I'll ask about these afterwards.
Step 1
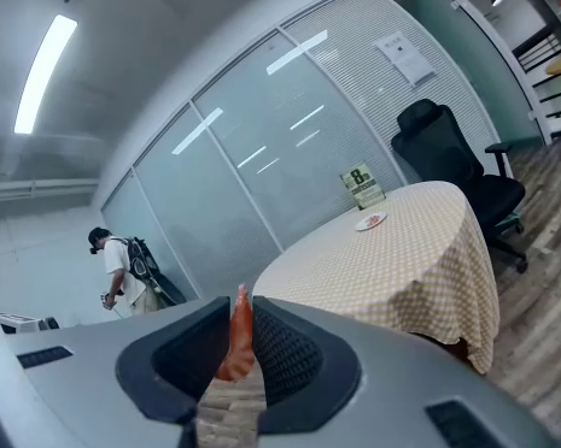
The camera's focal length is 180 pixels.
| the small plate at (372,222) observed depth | 3 ft. |
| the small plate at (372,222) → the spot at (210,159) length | 4 ft. |
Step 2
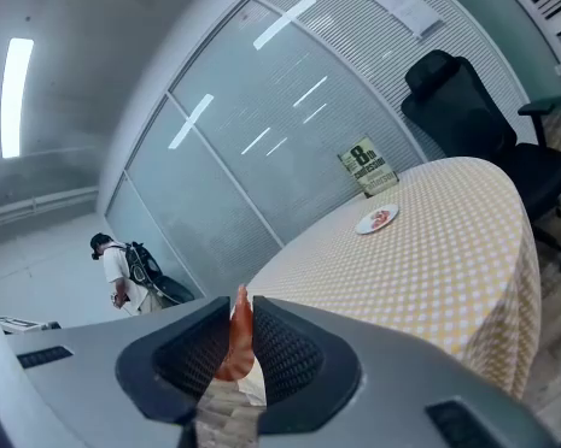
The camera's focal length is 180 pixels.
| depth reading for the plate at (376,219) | 2 ft. |
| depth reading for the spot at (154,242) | 6 ft. |
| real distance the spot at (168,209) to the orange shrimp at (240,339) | 6 ft. |
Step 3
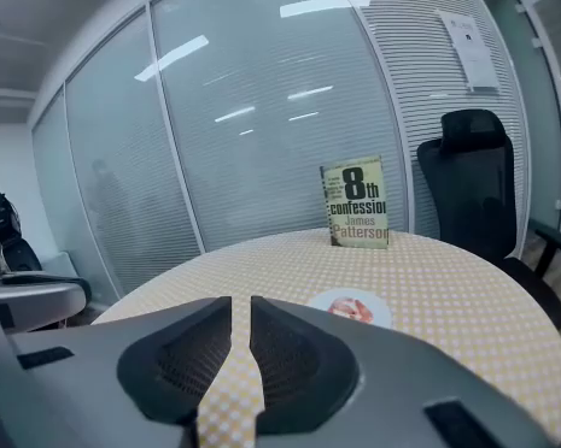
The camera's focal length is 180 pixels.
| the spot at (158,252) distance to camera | 3 ft. |
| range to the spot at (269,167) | 3 ft. |
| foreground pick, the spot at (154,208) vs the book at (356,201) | The book at (356,201). |
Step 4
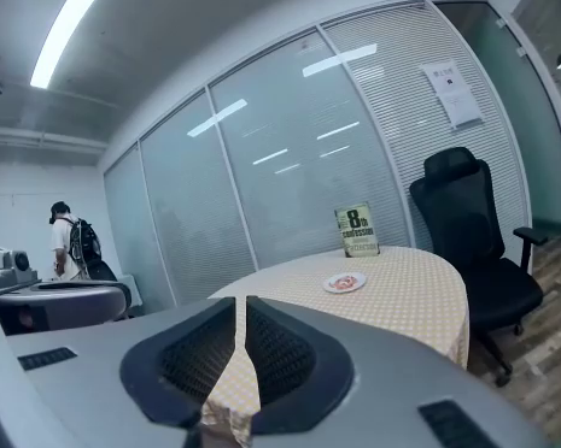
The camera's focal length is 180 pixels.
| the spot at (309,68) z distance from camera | 4 ft. |
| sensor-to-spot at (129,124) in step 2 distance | 4 ft. |
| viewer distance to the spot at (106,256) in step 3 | 4 ft. |
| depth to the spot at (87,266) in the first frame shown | 5 ft. |
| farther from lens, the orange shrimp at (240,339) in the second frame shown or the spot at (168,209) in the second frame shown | The spot at (168,209) in the second frame shown. |
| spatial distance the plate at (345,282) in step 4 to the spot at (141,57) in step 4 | 10 ft. |
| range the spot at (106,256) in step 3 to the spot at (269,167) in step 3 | 5 ft. |
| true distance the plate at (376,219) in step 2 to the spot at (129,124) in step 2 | 8 ft. |
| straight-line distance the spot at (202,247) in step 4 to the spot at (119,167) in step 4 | 6 ft. |
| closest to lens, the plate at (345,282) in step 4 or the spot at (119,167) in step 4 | The plate at (345,282) in step 4. |
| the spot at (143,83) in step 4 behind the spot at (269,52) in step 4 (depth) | 1 ft. |
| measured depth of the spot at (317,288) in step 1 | 2 ft. |
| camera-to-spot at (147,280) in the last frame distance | 6 ft. |
